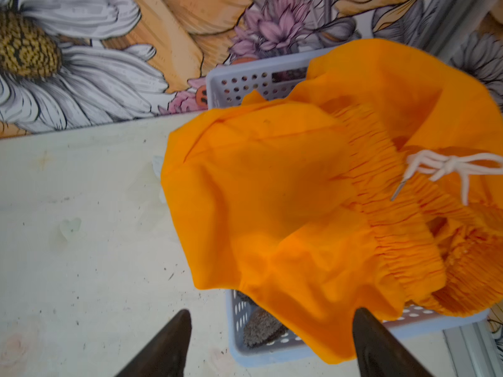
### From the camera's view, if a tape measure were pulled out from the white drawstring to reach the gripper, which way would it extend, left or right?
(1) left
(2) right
(1) left

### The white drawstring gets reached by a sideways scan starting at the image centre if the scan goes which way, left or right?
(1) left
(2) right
(2) right

